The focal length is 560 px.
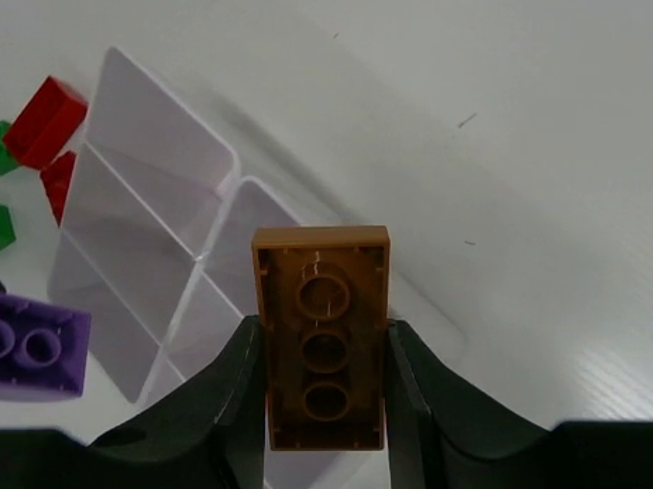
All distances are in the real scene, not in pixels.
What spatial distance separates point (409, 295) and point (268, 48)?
19.2 cm

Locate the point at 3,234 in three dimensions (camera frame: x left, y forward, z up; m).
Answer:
(0.247, 0.426, 0.008)

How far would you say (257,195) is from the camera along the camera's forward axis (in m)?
0.212

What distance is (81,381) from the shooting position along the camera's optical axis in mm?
197

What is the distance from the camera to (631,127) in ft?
0.937

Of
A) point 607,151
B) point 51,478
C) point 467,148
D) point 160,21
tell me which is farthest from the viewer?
point 160,21

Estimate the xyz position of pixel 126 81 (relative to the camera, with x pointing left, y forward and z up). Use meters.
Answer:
(0.092, 0.259, 0.076)

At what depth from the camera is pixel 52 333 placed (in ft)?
0.647

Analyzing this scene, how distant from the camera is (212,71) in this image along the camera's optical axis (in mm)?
389

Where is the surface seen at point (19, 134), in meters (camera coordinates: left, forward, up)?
(0.231, 0.420, 0.083)

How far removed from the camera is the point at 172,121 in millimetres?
265

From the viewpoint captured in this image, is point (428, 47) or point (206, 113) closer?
point (428, 47)

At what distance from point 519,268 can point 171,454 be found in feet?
0.864

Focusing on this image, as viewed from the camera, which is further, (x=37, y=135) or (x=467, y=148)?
(x=37, y=135)

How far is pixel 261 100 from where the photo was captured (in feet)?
1.216

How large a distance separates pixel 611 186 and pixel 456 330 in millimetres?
111

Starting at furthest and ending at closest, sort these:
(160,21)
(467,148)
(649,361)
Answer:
(160,21) → (467,148) → (649,361)

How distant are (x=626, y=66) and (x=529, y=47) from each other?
5.2 cm

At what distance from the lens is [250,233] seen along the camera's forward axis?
0.726 feet

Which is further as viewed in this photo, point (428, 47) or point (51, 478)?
point (428, 47)

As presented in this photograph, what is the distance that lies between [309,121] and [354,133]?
32 mm

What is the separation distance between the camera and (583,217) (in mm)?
287

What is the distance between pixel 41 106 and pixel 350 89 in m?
0.237
